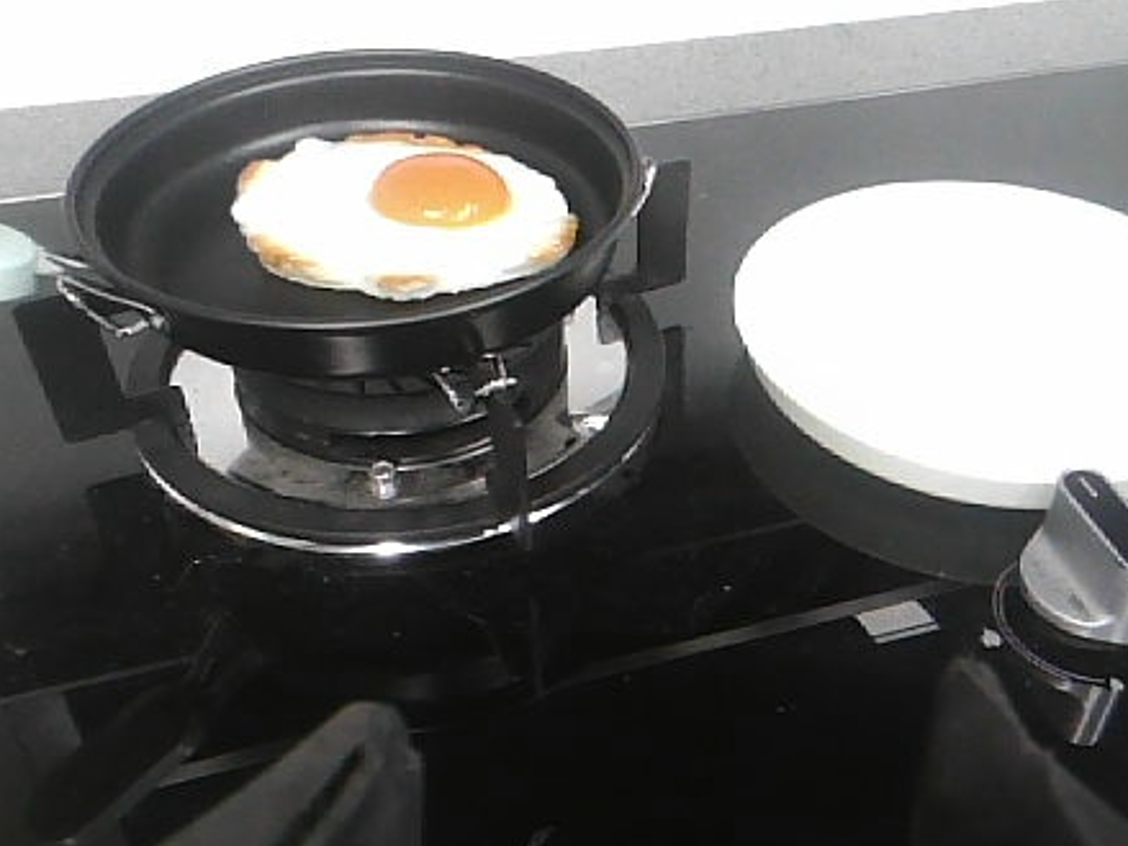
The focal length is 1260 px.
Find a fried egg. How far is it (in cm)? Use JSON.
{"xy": [399, 217], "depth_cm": 38.3}
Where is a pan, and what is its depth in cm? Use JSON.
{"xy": [160, 261], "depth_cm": 37.7}
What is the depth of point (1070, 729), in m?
0.334
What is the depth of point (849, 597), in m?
0.368
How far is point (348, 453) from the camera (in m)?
0.390
